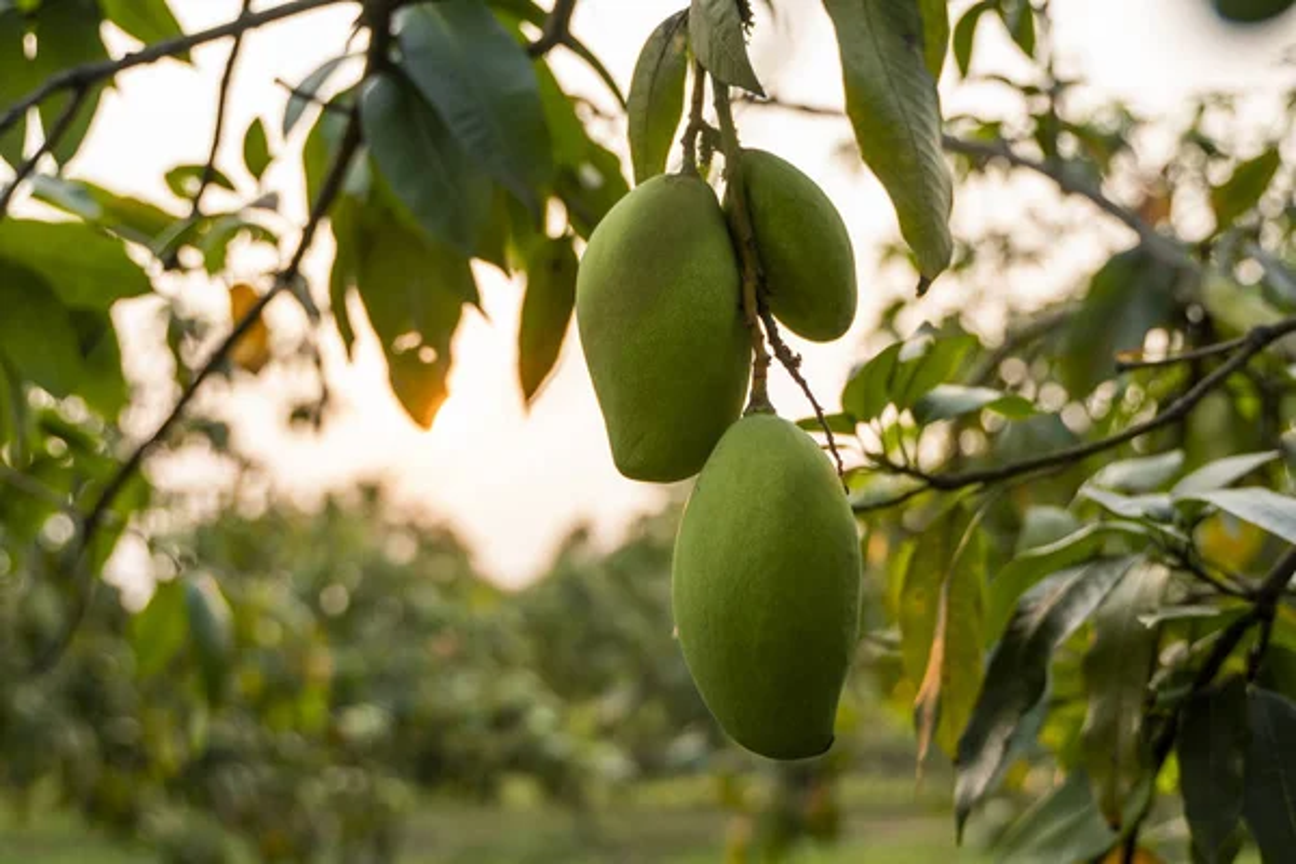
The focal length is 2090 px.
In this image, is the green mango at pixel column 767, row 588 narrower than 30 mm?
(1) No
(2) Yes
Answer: 1
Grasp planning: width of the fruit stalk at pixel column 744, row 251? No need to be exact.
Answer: 6 mm
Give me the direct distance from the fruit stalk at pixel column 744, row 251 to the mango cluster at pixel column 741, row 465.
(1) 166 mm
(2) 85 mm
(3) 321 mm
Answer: 2
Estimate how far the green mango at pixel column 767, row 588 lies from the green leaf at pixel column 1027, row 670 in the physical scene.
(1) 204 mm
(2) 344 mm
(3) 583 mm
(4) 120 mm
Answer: 2
